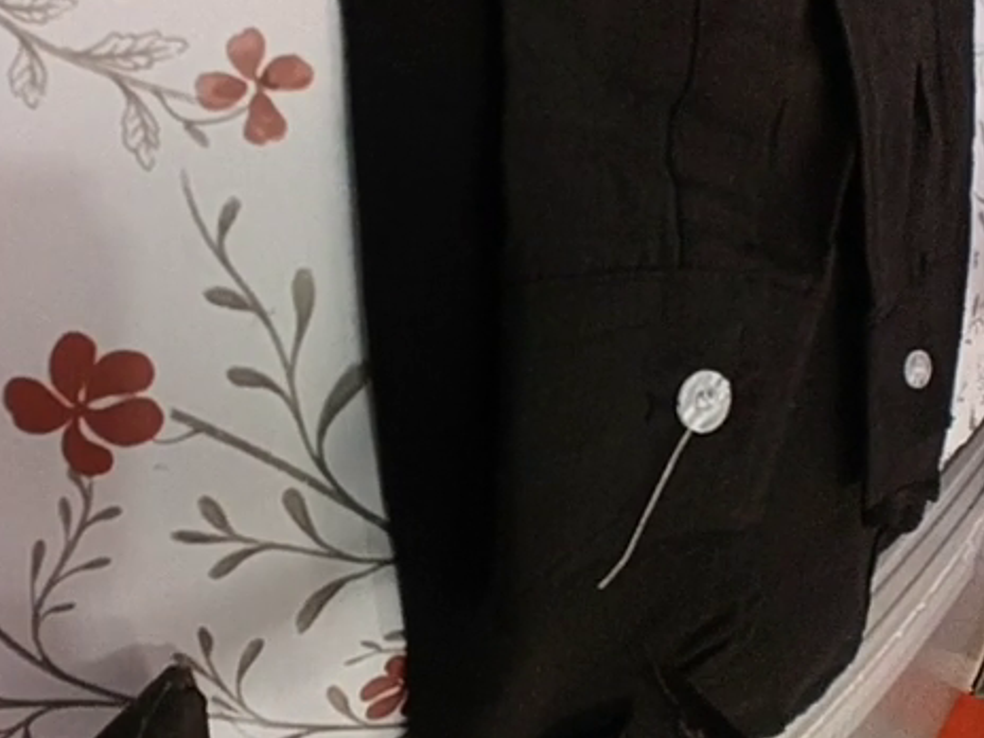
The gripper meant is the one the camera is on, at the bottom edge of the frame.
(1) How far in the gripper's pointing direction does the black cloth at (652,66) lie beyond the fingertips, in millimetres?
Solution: Approx. 54 mm
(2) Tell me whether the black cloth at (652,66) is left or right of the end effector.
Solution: Right
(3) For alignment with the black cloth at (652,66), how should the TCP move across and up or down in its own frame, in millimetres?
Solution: Right: 37 mm, up: 81 mm
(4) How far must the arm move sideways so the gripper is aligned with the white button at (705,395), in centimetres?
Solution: Right: 5 cm
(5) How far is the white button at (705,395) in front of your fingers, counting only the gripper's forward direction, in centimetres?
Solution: Approx. 5 cm
